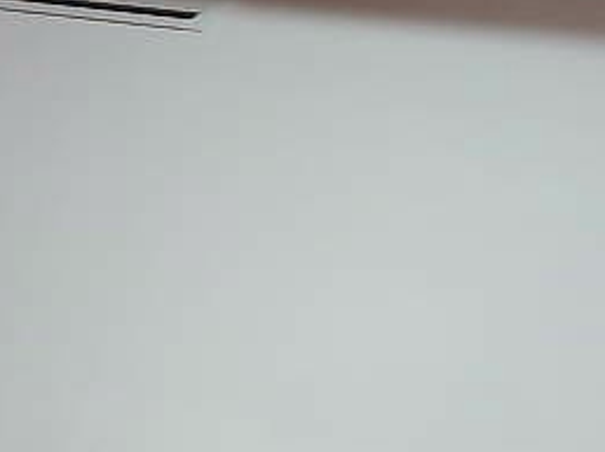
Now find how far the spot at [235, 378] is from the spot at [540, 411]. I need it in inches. The segment joining the spot at [540, 411] and the spot at [235, 378] has a length of 4.0 in.
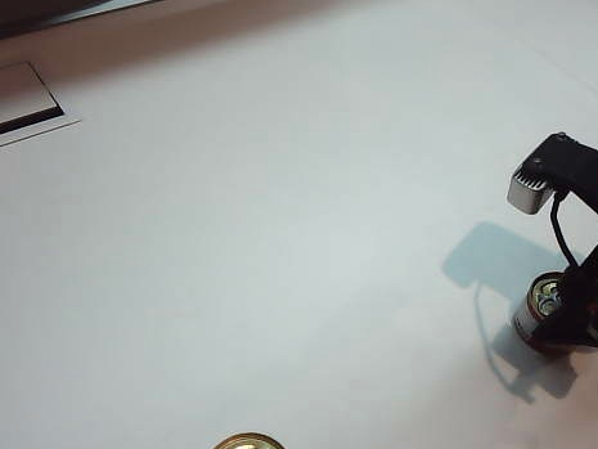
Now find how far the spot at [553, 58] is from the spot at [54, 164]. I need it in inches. The segment joining the spot at [54, 164] and the spot at [553, 58] has a length of 22.6 in.
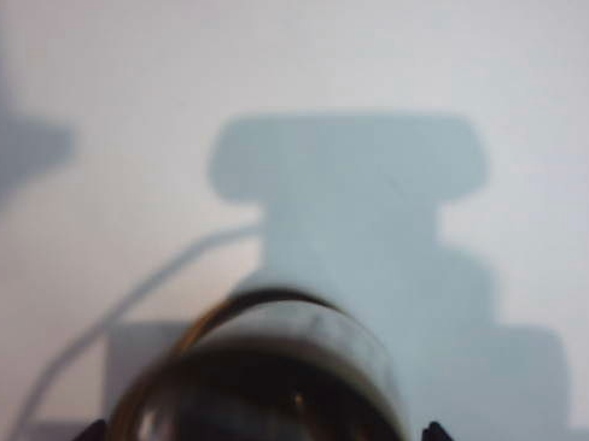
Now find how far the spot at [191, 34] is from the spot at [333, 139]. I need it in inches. The segment joining the spot at [333, 139] and the spot at [191, 34] has a length of 2.2 in.
